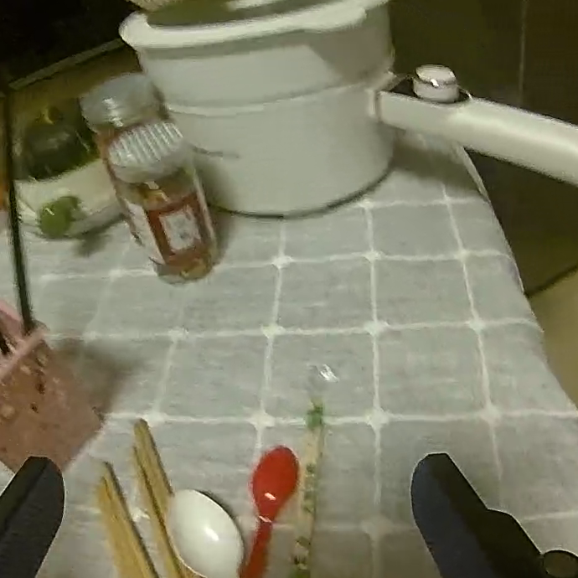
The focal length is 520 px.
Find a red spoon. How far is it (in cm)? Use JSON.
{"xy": [276, 477], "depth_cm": 28.4}
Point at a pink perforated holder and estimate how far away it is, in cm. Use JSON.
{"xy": [19, 402], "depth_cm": 27.1}
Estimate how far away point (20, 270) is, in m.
0.237
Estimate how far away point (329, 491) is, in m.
0.275
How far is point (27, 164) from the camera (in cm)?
46.0
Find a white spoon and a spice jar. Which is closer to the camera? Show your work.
White spoon: pixel (205, 539), depth ≈ 25.8 cm
Spice jar: pixel (159, 190), depth ≈ 34.9 cm
Comparison: 25.8 < 34.9
Closer to the camera: white spoon
